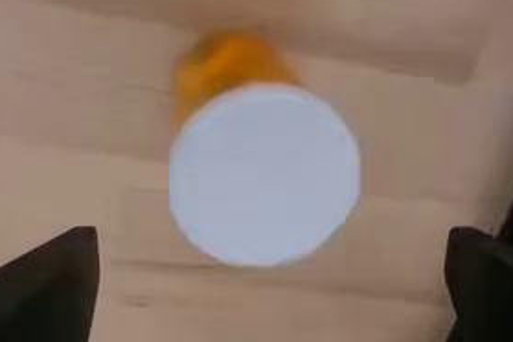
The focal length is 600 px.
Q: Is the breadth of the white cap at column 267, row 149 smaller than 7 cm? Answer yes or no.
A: yes
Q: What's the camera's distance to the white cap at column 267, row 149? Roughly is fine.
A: around 13 cm
